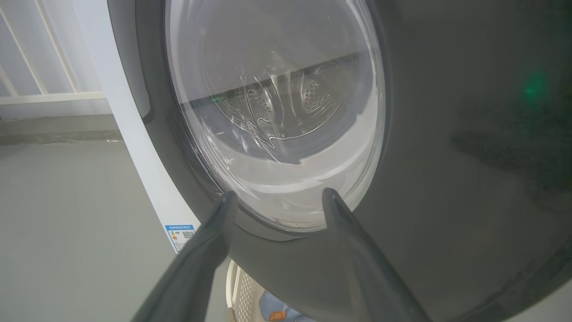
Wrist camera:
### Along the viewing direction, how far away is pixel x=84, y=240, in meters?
0.600 metres

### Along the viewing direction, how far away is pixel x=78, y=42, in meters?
0.925 metres

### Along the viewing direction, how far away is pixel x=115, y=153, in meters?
0.994 metres

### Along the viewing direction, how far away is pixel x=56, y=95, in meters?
1.041 metres

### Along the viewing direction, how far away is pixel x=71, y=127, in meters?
1.102 metres

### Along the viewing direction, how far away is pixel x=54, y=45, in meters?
0.914 metres

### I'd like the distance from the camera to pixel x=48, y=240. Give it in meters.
0.600 metres

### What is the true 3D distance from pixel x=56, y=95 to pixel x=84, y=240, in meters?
0.906 metres

